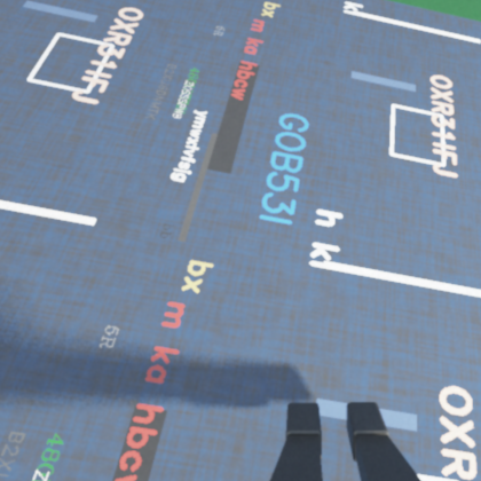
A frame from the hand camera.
Need the left-right offset of the point at column 173, row 25 wrt the fingertips. Measure in centimetres. -> left: 7.6
Left of the end effector or right of it, where's the point at column 410, row 120? -> right
how much further forward from the fingertips to the point at column 410, row 120
Measure in centimetres. Just the number. -> 10.1
Figure out the three-component gripper-frame offset to the point at column 14, row 8. Measure in centimetres. -> left: 15.3 / up: 16.0 / forward: 10.4
How far into the scene is the point at column 173, row 25, counting from the camera (centimetres)? Just the number. -> 21.8
